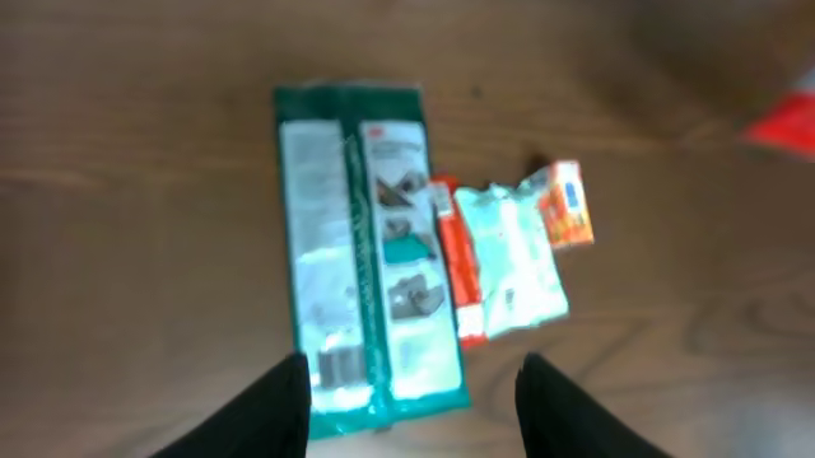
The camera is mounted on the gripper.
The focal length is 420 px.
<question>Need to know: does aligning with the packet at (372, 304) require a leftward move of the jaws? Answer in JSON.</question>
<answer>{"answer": true}</answer>
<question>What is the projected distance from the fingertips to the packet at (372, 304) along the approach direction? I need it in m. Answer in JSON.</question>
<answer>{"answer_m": 0.209}</answer>
